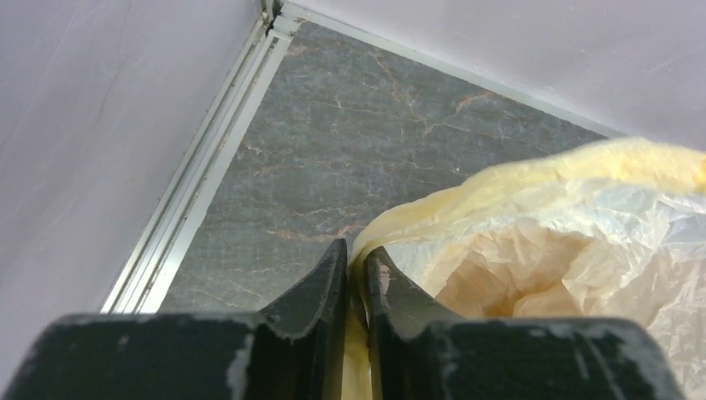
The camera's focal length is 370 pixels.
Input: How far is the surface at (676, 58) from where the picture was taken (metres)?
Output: 0.457 m
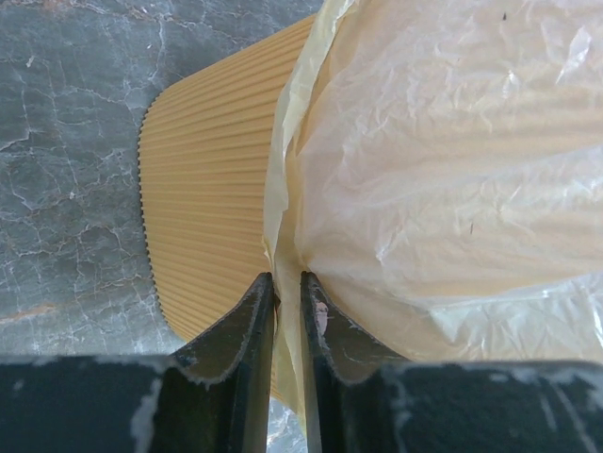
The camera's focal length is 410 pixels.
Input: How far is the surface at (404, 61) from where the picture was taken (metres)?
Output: 0.133 m
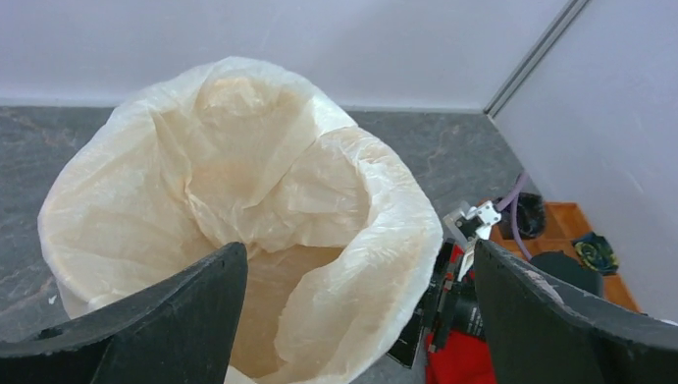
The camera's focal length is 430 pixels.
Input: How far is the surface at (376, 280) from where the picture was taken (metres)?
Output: 0.323 m
